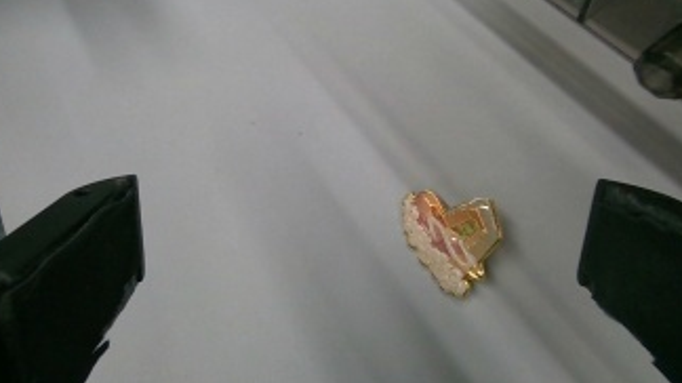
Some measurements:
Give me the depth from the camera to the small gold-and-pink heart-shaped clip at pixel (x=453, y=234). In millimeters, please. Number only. 152
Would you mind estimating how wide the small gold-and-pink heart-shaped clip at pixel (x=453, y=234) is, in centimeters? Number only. 2.8
